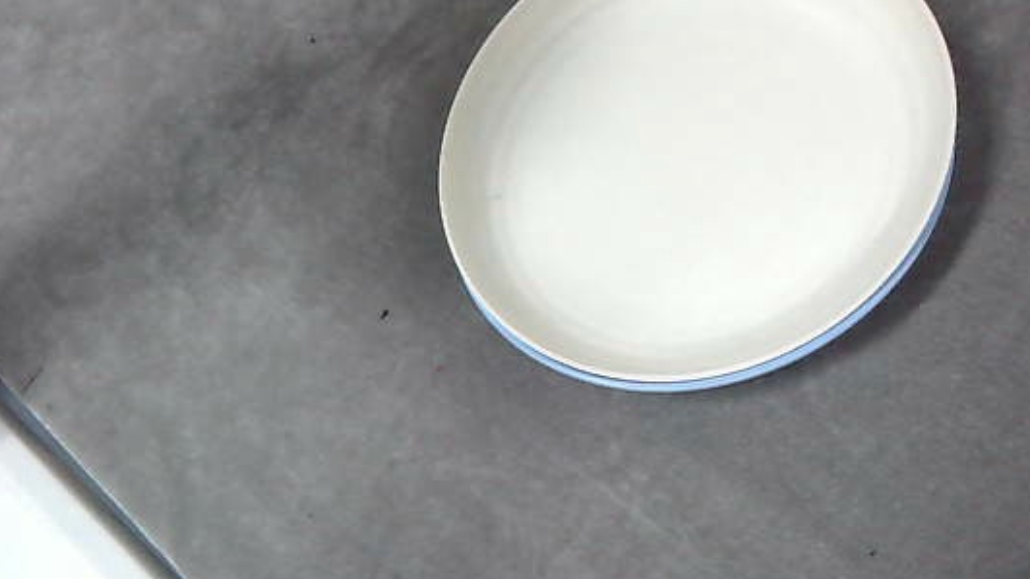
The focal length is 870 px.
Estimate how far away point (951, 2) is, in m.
0.361
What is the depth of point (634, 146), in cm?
38.3
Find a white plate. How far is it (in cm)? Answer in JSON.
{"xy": [699, 146], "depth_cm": 37.1}
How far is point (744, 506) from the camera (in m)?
0.326
